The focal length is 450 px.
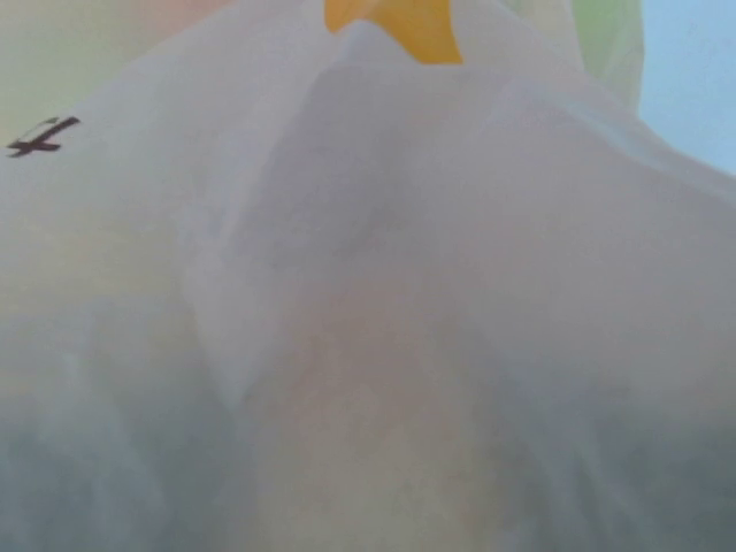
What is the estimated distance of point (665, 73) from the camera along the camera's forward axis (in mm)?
191

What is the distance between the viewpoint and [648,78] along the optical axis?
19.2cm

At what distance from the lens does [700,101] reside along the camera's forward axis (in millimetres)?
191

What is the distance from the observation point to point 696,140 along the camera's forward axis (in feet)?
0.631
